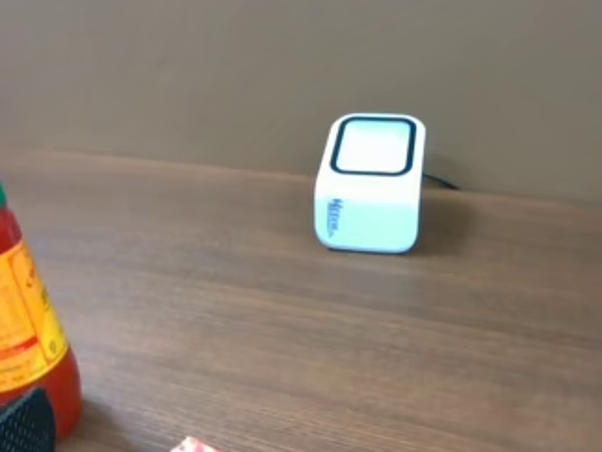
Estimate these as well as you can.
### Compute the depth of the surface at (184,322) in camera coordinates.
About 17.8 in.

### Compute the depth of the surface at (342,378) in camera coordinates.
About 15.2 in.

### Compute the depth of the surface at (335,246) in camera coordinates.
About 20.9 in.

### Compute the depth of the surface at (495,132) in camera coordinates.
About 23.3 in.

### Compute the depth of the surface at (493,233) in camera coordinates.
About 21.3 in.

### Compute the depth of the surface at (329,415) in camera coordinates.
About 14.1 in.

